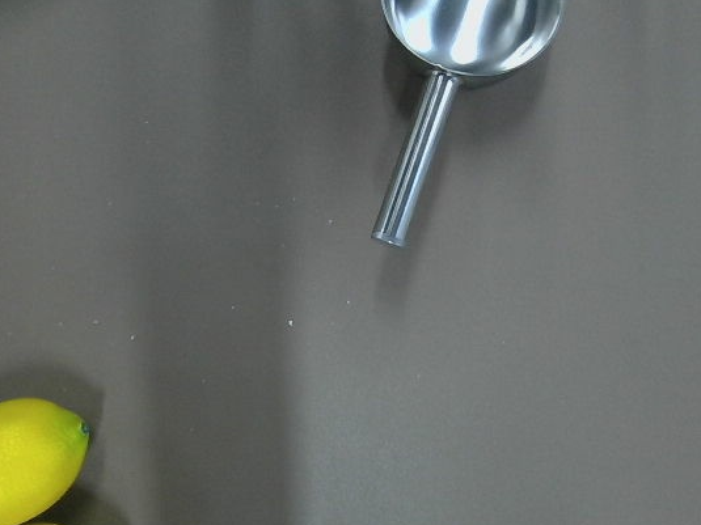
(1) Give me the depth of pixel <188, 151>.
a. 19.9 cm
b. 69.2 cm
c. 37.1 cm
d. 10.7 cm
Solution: c
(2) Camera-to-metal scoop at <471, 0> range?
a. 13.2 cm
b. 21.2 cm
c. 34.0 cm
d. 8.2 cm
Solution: c
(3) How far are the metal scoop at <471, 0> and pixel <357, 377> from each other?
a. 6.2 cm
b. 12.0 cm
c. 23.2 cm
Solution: c
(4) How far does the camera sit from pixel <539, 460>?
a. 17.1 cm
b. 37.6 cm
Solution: b
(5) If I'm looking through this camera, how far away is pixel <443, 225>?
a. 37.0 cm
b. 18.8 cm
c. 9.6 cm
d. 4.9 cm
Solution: a
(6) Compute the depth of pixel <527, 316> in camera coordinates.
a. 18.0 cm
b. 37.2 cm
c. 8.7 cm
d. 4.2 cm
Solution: b
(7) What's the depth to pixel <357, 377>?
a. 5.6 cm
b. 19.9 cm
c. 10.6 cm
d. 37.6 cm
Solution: d
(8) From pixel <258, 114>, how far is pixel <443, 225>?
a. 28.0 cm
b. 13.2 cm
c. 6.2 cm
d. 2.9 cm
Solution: b
